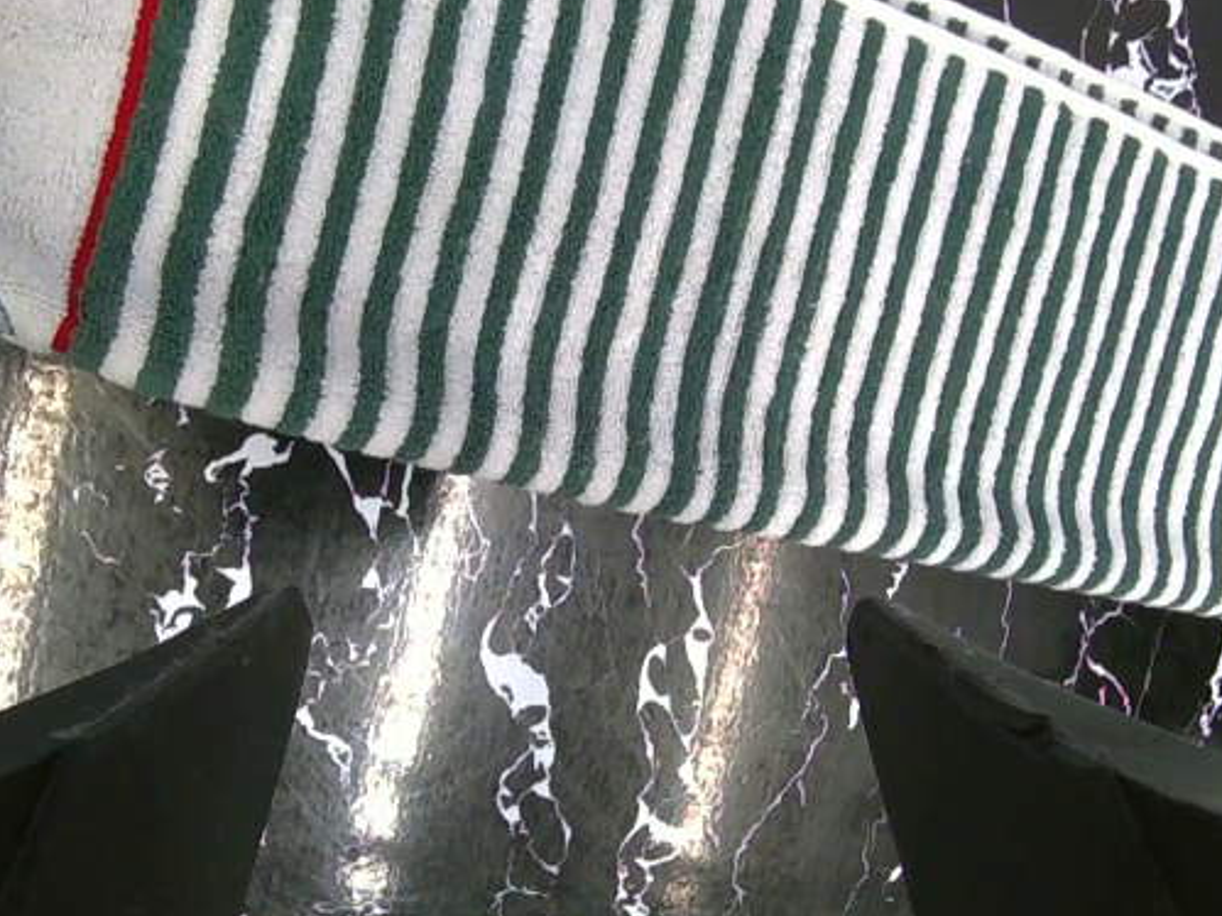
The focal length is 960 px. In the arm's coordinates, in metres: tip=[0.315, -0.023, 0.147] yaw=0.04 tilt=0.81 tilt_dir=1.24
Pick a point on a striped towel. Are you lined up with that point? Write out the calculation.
Striped towel: pixel (630, 206)
Where the gripper would land, going straight down: (414, 511)
Gap right in the picture ≈ 0.062 m
Gap up in the picture ≈ 0.088 m
Picture right, in the arm's axes = (cos(yaw), sin(yaw)) = (cos(0.04), sin(0.04)) = (0.999, 0.040)
Picture up, in the arm's axes = (-sin(yaw), cos(yaw)) = (-0.040, 0.999)
Move = gap right × picture right + gap up × picture up = 0.062 × (0.999, 0.040) + 0.088 × (-0.040, 0.999) = (0.058, 0.090) m
Target = tip + move = (0.315, -0.023) + (0.058, 0.090) = (0.373, 0.067) m
Distance to move = √(0.058² + 0.090²) = 0.107 m
Lined up (within 0.02 m)? 0.107 ≥ 0.02, so no
